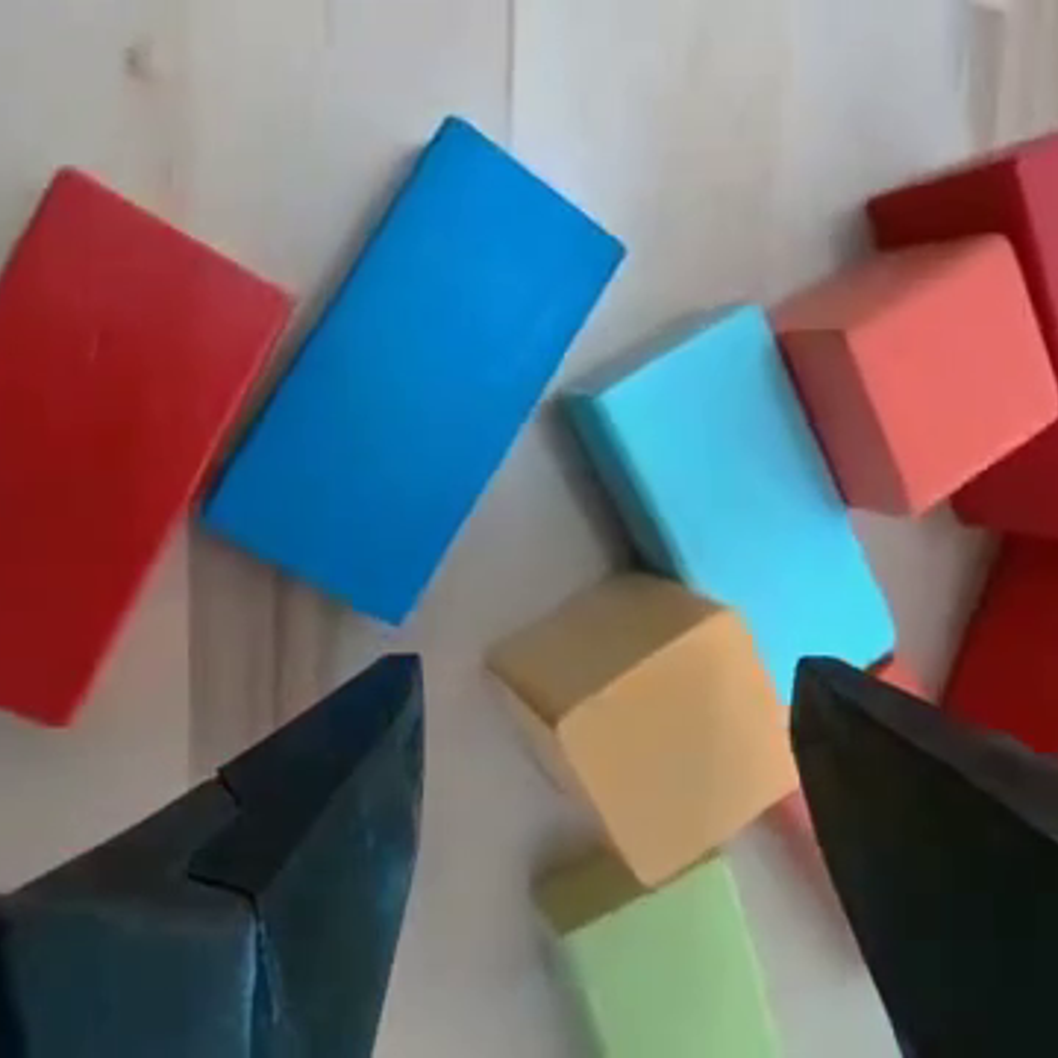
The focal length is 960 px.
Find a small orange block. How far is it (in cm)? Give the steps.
Pixel: (912, 342)
Opposite edges: (812, 419), (1038, 328)
Span in pixels = √((1038 − 812)² + (419 − 328)²) = 244 px
True span ≈ 3.3 cm
Distance from the camera = focal length × true span ÷ span in pixels = 960 × 3.3 ÷ 244 = 13.0 cm
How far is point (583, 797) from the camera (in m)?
0.125
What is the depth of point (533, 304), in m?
0.125
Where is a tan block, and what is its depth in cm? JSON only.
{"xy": [639, 680], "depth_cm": 12.0}
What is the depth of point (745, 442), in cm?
13.7
